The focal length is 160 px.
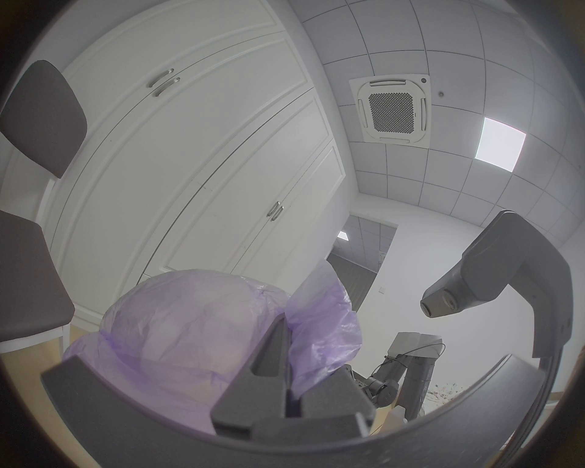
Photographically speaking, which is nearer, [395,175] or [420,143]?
[420,143]

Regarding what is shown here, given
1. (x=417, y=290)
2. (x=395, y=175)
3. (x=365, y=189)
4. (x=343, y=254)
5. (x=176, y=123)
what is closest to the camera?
(x=176, y=123)

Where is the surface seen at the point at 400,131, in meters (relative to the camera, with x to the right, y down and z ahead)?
(1.293, -1.234, 1.427)

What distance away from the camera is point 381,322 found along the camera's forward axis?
186.0 centimetres

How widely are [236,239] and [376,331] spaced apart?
88.33 inches

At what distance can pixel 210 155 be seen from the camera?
551 millimetres

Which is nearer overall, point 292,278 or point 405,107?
point 405,107

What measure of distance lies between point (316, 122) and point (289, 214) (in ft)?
2.056

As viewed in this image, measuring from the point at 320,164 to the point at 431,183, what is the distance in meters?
1.930

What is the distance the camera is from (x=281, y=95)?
64.9 centimetres

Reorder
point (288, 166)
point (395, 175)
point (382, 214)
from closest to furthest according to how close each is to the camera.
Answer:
point (288, 166) < point (395, 175) < point (382, 214)

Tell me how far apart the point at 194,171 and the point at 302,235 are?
0.823 metres

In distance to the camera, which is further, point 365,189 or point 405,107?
point 365,189

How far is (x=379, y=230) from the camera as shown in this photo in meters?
3.660

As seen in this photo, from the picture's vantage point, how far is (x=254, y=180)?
2.418 ft

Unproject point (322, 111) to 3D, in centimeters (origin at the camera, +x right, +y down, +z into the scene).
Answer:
(20.4, -82.5, 87.4)

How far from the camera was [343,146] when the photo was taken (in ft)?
6.803

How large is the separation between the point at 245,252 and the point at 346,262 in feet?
22.435

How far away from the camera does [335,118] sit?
1742mm

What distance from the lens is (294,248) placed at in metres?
1.163

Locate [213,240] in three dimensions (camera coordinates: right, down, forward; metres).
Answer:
(-0.363, 0.024, 0.689)

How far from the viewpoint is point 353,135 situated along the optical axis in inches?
77.14

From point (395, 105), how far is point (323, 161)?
1.256 meters
